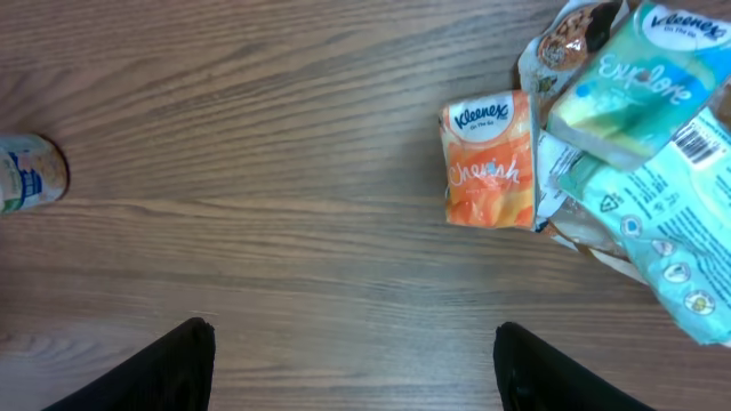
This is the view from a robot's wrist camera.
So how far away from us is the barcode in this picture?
approx. 18.1 cm
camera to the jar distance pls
approx. 31.3 cm
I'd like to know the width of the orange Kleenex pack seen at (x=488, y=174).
approx. 4.8 cm
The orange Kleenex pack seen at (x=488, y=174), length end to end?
approx. 7.5 cm
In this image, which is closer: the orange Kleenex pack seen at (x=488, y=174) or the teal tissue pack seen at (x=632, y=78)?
the teal tissue pack
